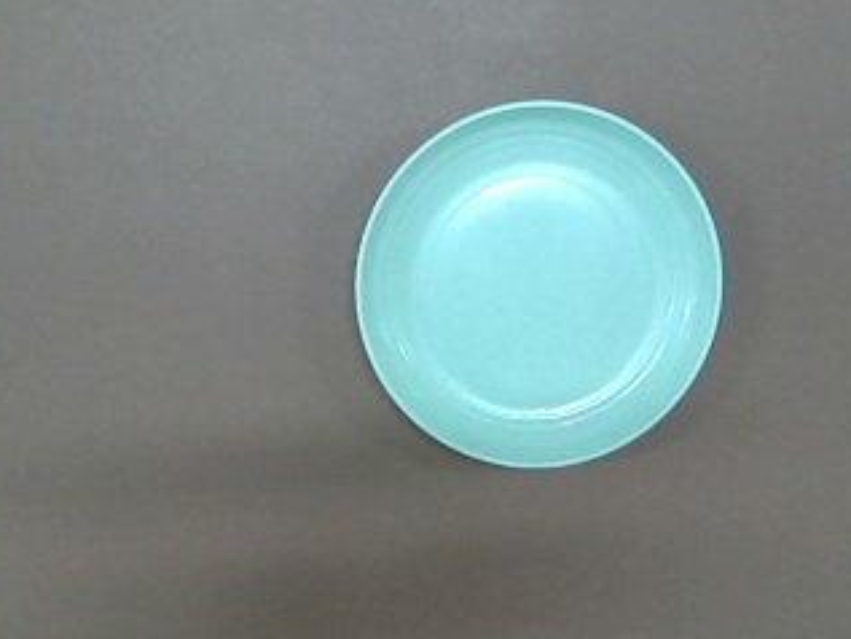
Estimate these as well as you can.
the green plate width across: 20 centimetres
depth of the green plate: 58 centimetres
